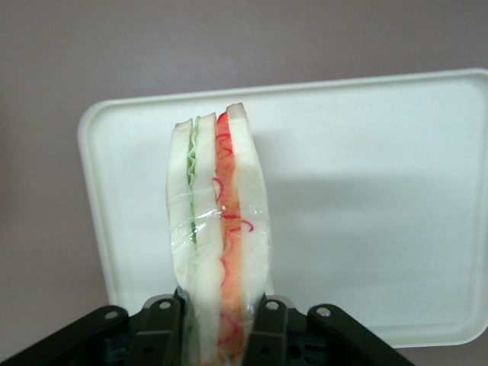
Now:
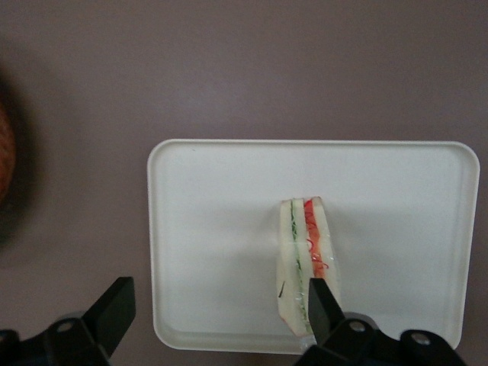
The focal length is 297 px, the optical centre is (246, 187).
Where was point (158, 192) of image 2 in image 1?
[101, 172]
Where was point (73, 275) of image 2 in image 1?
[13, 284]
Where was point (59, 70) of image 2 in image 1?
out of view
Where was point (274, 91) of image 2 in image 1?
[235, 24]
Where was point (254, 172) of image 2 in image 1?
hidden
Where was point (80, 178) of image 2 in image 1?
out of view
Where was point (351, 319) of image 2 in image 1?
on the gripper
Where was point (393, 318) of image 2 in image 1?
[406, 298]
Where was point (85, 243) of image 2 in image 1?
[20, 244]
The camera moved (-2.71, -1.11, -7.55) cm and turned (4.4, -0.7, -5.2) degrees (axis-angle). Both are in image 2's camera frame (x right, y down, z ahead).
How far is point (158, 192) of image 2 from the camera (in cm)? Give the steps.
Match in image 1: (101, 172)
Lens distortion: small
Without the rotation = (101, 172) rotated by (-4.4, 0.7, 5.2) degrees = (107, 182)
Disparity in x = 107 − 158 = -51 px
Pixels from centre = 107 − 246 = -139 px
Depth = (focal length × move right − pixels from centre × move ahead) ÷ disparity = (297 × (-2.71) − (-139) × (-7.55)) ÷ (-51) = (-804.87 − 1049.45) ÷ (-51) = -1854.32 ÷ (-51) = 36.4 cm
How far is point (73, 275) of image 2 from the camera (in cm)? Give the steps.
Match in image 1: (13, 284)
Lens distortion: small
Without the rotation = (13, 284) rotated by (-4.4, 0.7, 5.2) degrees = (4, 287)
Disparity in x = 4 − 73 = -69 px
Pixels from centre = 4 − 246 = -242 px
Depth = (focal length × move right − pixels from centre × move ahead) ÷ disparity = (297 × (-2.71) − (-242) × (-7.55)) ÷ (-69) = (-804.87 − 1827.1) ÷ (-69) = -2631.97 ÷ (-69) = 38.1 cm
